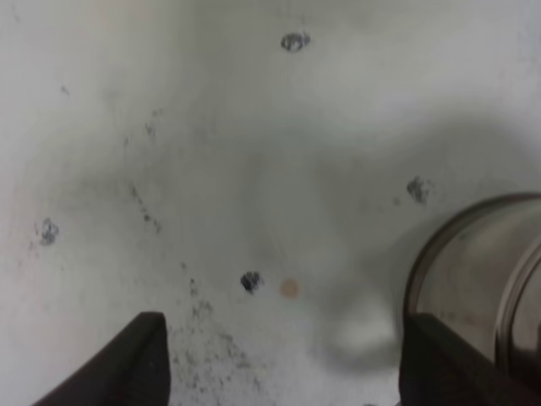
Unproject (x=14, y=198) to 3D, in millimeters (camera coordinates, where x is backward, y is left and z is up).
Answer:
(-225, 113, 3)

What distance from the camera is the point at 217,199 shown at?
0.707ft

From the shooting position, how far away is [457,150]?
208 millimetres

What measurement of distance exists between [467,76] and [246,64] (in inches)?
3.61

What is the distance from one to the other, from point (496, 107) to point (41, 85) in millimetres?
195

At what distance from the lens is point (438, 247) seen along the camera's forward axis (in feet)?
0.670

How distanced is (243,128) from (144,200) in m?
0.052

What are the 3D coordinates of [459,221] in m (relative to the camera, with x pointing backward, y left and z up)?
(-0.205, -0.073, -0.006)

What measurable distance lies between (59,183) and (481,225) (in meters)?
0.176

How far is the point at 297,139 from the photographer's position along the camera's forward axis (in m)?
0.215

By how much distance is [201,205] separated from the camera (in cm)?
21.6

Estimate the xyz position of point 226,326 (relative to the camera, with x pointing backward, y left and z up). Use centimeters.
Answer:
(-20.9, 2.0, -4.9)

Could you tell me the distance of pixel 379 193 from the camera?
0.686 ft

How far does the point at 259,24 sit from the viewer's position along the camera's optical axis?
8.79 inches

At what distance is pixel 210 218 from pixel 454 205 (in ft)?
0.326

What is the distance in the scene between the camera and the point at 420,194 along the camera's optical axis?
8.17 inches

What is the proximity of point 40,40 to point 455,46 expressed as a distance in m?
0.182

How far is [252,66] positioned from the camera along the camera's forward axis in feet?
0.726
